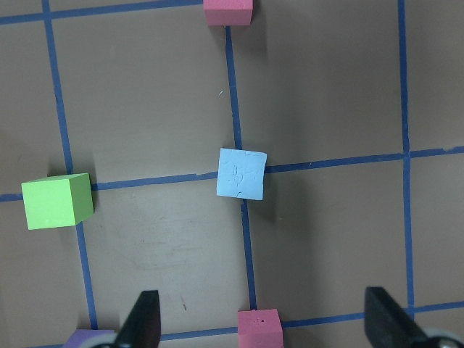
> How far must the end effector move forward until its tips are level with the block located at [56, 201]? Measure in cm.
25.7 centimeters.
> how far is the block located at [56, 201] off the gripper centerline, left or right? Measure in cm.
23.5 centimeters left.
